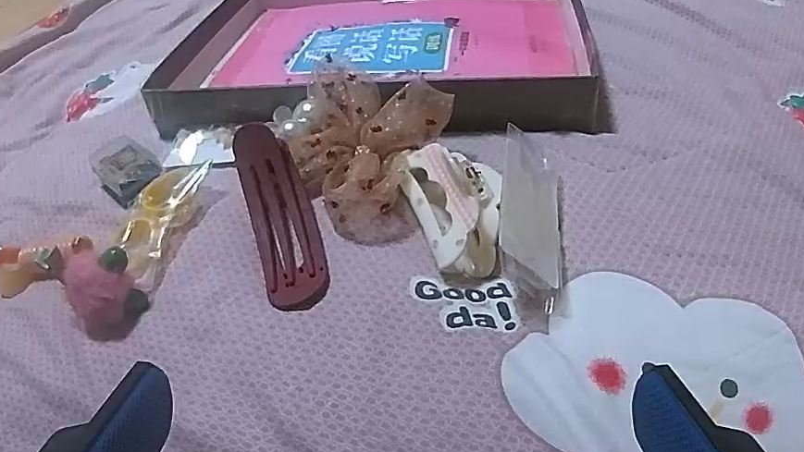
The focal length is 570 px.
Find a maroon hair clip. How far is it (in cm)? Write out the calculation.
Position in the image: (281, 229)
Opposite edges: (250, 226), (313, 205)
Span in the image = sqrt((313 - 250)**2 + (226 - 205)**2) = 66 px
Actual span ~ 3.4 cm
Distance = focal length * actual span / span in the image = 570 * 3.4 / 66 = 29.4 cm
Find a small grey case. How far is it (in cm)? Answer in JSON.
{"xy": [122, 165], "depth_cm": 33.1}
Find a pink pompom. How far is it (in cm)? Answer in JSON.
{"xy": [102, 296], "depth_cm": 24.2}
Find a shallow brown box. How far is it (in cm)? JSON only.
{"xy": [525, 103], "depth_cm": 32.6}
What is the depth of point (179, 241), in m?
0.293
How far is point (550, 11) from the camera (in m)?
0.472
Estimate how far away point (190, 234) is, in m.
0.297
